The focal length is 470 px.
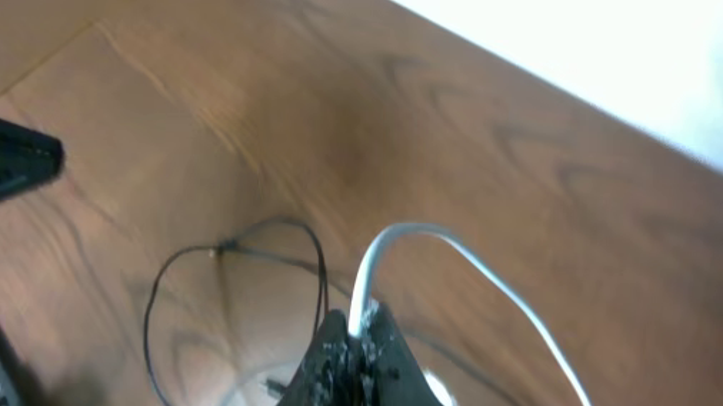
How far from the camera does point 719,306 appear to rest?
491 millimetres

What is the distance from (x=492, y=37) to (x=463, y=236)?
28.5 centimetres

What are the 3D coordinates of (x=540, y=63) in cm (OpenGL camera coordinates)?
(23.7, 18.5, -61.2)

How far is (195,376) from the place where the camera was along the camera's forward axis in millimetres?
542

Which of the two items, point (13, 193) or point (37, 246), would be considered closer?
point (13, 193)

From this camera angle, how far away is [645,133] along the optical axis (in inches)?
22.71

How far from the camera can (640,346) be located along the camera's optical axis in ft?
1.600

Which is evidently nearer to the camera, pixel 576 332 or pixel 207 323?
pixel 576 332

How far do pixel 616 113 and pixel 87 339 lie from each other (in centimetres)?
72.5

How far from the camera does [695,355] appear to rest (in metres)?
0.477

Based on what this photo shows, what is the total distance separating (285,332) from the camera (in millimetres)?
546

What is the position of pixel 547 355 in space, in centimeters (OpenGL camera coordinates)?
(19.4, -15.8, -49.7)

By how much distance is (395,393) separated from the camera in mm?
66

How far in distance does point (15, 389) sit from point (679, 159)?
84.3cm

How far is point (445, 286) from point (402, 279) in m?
0.050

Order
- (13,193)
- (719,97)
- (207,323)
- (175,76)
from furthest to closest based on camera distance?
(175,76), (207,323), (719,97), (13,193)

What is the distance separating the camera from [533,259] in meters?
0.538

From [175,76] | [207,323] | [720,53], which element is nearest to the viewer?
[720,53]

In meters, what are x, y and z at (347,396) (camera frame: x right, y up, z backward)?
(-0.002, -0.028, -0.069)

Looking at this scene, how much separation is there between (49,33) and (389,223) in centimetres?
71.6

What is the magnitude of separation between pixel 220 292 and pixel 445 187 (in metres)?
0.309

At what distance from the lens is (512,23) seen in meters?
0.590

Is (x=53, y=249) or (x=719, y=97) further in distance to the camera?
(x=53, y=249)
